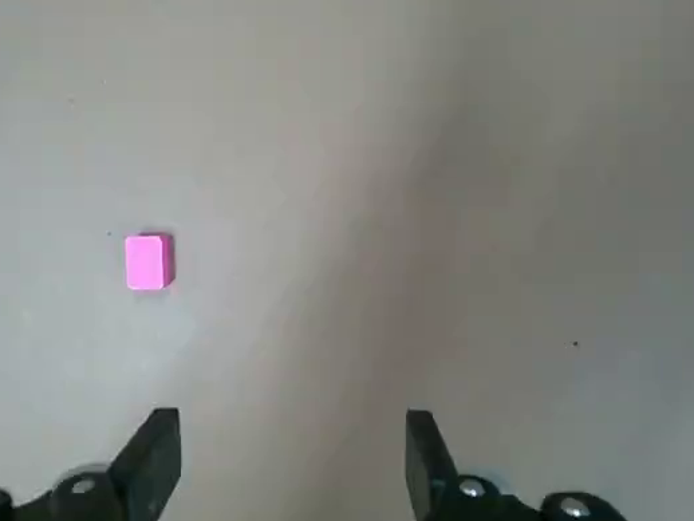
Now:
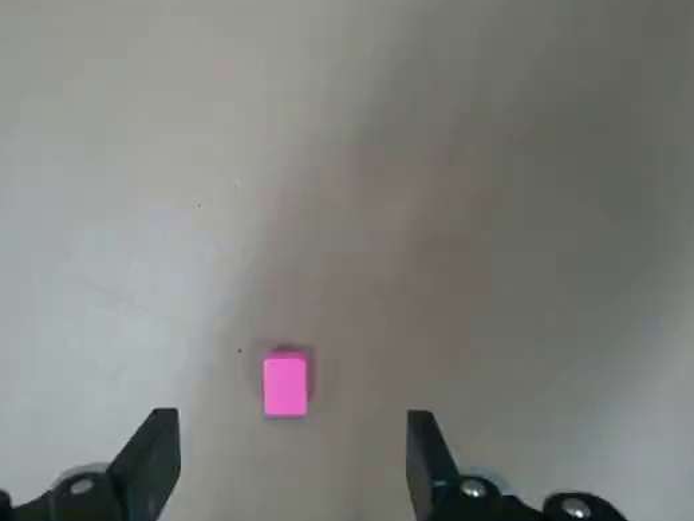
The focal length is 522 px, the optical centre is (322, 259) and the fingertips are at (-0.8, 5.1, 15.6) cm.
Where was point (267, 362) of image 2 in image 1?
[128, 239]
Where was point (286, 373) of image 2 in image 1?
[145, 250]
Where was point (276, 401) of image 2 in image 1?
[137, 275]
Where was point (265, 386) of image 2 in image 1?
[127, 262]
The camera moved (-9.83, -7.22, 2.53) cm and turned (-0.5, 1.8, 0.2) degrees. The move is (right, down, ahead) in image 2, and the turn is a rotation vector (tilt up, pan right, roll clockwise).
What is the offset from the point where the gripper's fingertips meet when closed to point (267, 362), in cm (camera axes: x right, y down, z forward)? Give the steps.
Same point in image 1: (128, 239)
Lens distortion: small
Without the rotation = (128, 239) rotated by (0.5, -1.8, -0.2) degrees = (109, 235)
Parallax in x = 109 - 267 = -158 px
Pixels from centre = 109 - 322 = -213 px
Depth = (focal length * move right - pixels from centre * move ahead) / parallax = (522 * (-9.83) - (-213) * 2.53) / (-158) = (-5131.26 - (-538.89)) / (-158) = -4592.37 / (-158) = 29.1 cm
Right of the camera = (x - centre x) * depth / focal length = (267 - 322) * 29.1 / 522 = -3.1 cm
Down from the camera = (y - centre y) * depth / focal length = (362 - 259) * 29.1 / 522 = 5.7 cm
Offset = (right, down, depth) - fingertips = (-3.1, 5.7, 29.1) - (-0.8, 5.1, 15.6) = (-2.3, 0.6, 13.5) cm
Would the fingertips close on that exact spot? no
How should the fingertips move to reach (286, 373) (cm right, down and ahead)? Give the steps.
Same point in image 1: (145, 250)
Lens distortion: small
Without the rotation = (145, 250) rotated by (0.5, -1.8, -0.2) degrees = (126, 246)
Parallax in x = 126 - 286 = -160 px
Pixels from centre = 126 - 322 = -196 px
Depth = (focal length * move right - pixels from centre * move ahead) / parallax = (522 * (-9.83) - (-196) * 2.53) / (-160) = (-5131.26 - (-495.88)) / (-160) = -4635.38 / (-160) = 29.0 cm
Right of the camera = (x - centre x) * depth / focal length = (286 - 322) * 29.0 / 522 = -2.0 cm
Down from the camera = (y - centre y) * depth / focal length = (373 - 259) * 29.0 / 522 = 6.3 cm
Offset = (right, down, depth) - fingertips = (-2.0, 6.3, 29.0) - (-0.8, 5.1, 15.6) = (-1.2, 1.2, 13.4) cm
Would the fingertips close on that exact spot? no
